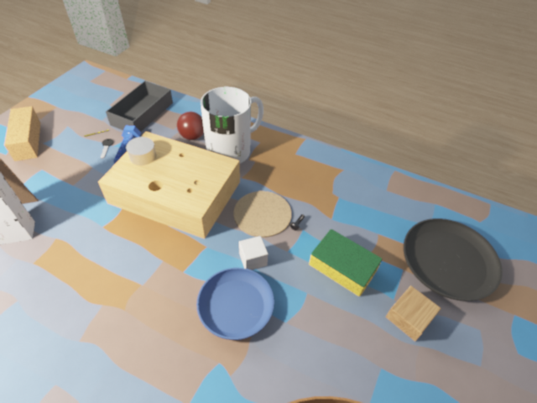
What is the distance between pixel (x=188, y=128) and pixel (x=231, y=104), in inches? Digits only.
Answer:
3.7
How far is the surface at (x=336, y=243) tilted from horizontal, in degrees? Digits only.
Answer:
0
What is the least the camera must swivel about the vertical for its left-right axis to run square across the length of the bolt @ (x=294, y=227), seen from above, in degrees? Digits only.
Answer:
31
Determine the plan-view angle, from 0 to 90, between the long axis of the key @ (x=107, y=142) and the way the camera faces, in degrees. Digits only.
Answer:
11
